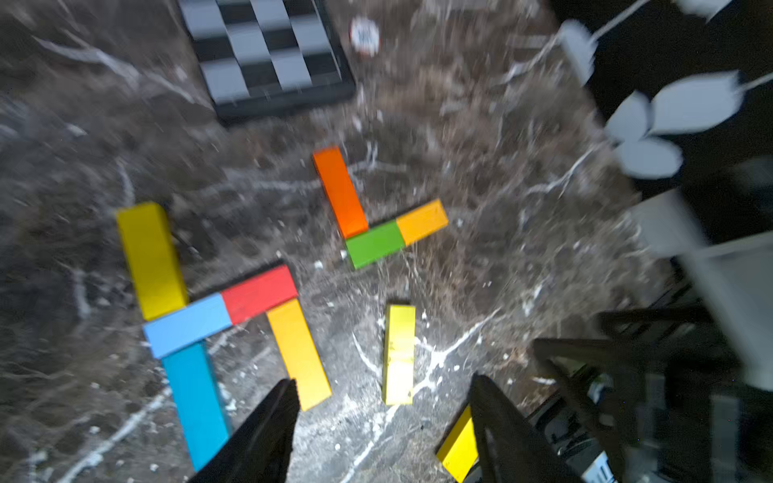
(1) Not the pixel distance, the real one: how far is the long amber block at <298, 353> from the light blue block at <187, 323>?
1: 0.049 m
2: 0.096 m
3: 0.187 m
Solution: 2: 0.096 m
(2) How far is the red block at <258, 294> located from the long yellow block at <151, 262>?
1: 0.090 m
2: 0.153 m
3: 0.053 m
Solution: 1: 0.090 m
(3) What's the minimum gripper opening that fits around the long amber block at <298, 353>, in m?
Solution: 0.030 m
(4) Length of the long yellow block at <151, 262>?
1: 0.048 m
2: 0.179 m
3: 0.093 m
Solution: 3: 0.093 m
